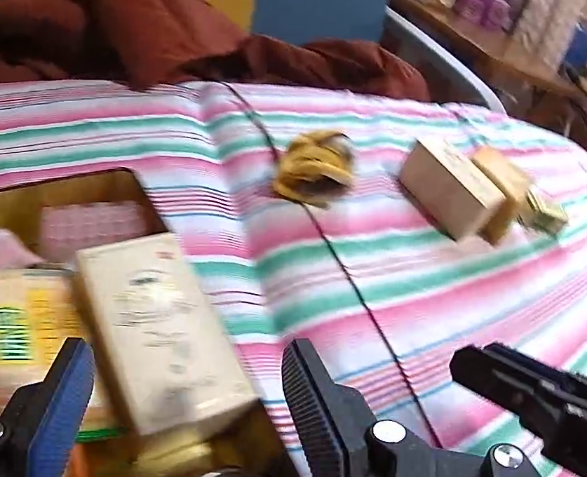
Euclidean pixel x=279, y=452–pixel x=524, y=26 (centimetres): 178.8
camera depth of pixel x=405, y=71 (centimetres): 64.0
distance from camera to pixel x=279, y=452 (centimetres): 16.1
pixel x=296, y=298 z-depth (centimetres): 28.3
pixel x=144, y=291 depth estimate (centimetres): 18.1
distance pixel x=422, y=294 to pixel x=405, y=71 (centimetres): 44.9
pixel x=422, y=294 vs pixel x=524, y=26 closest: pixel x=422, y=294
